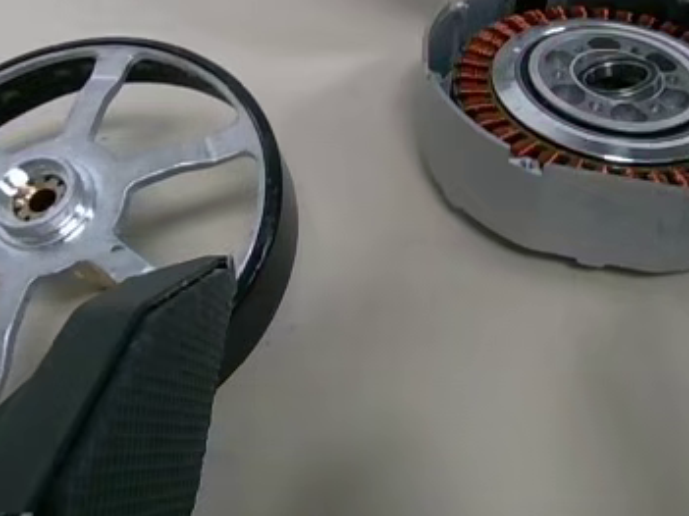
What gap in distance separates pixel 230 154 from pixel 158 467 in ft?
0.303

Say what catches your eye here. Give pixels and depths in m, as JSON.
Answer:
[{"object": "rotor", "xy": [40, 224], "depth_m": 0.151}, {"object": "motor housing", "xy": [617, 126], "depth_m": 0.161}]

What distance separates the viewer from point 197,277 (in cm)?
9.4

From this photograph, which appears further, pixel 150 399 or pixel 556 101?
pixel 556 101

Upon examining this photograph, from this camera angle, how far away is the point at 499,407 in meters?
0.143

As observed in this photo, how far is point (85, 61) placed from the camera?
0.565 feet

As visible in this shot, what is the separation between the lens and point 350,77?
0.213 meters

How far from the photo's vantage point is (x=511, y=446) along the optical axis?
0.449ft

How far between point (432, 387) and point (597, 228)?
0.152 ft

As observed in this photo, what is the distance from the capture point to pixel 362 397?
14.5 cm

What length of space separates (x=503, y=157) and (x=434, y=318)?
3.5cm

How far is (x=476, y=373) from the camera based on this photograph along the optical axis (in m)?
0.148

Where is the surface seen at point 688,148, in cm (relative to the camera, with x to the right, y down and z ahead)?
(7.3, -2.3, 15.7)

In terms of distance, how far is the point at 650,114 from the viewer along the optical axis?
0.164m

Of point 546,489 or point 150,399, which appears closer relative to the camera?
point 150,399

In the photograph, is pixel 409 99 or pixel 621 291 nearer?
pixel 621 291

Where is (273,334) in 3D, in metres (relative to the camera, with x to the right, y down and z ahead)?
(-0.013, 0.015, 0.156)

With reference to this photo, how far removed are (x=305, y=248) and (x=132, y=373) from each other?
0.100 meters
